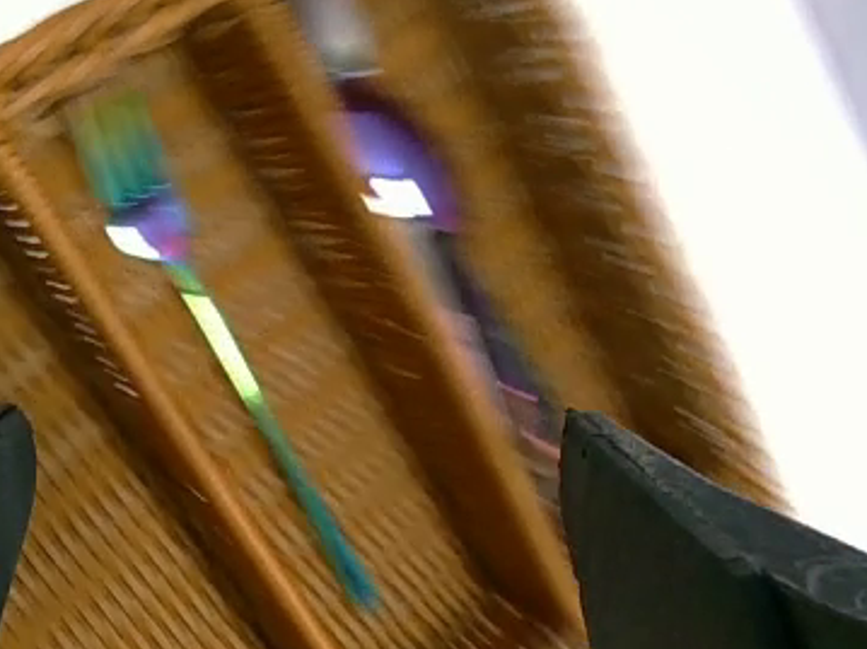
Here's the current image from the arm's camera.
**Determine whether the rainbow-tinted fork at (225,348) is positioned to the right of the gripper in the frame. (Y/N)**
N

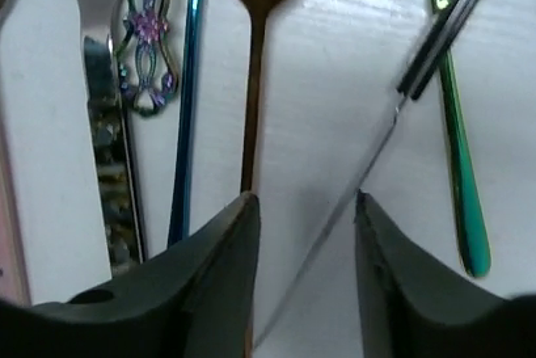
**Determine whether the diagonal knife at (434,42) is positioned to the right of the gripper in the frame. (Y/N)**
Y

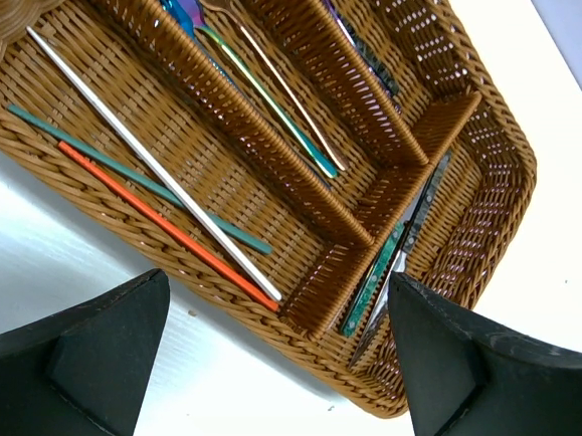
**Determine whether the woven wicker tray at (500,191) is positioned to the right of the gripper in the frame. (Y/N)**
Y

